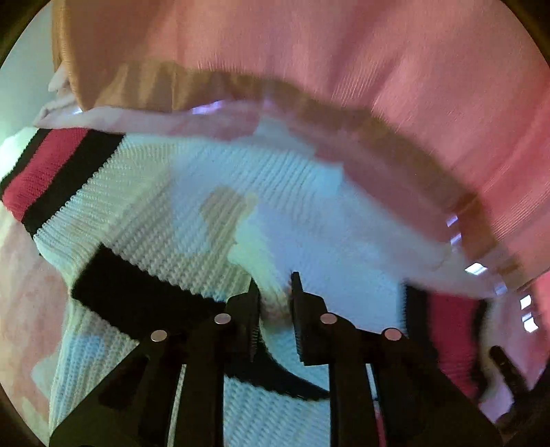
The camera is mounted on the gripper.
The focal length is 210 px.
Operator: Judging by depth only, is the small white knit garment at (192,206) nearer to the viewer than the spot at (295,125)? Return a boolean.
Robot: True
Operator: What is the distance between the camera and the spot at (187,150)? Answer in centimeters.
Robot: 16.1 centimeters.
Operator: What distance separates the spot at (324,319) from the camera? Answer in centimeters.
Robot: 7.7 centimeters.
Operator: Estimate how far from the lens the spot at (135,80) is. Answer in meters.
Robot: 0.157 meters.
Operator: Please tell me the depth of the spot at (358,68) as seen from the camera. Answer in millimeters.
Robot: 147 millimeters.
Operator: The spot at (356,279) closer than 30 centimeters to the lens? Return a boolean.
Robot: True
